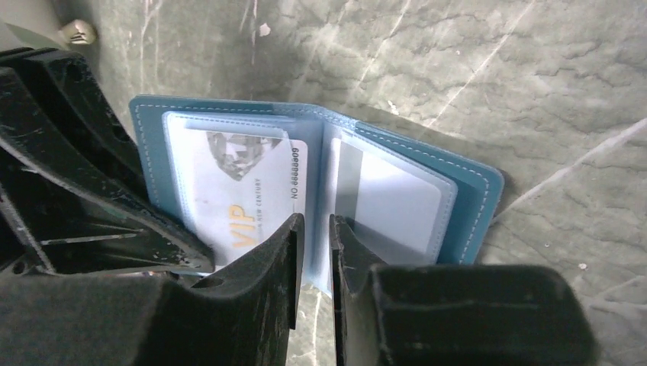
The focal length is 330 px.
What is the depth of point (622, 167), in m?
0.086
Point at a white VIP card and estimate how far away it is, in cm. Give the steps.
Position in the image: (239, 171)
Edges: (177, 194), (304, 198)
Apparent size = √((304 - 177)² + (198 - 194)²) = 127 px
Actual size ≈ 5.9 cm
Depth = focal length · actual size / apparent size = 330 · 5.9 / 127 = 15.3 cm
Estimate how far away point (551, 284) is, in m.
0.033
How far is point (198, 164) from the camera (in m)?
0.142
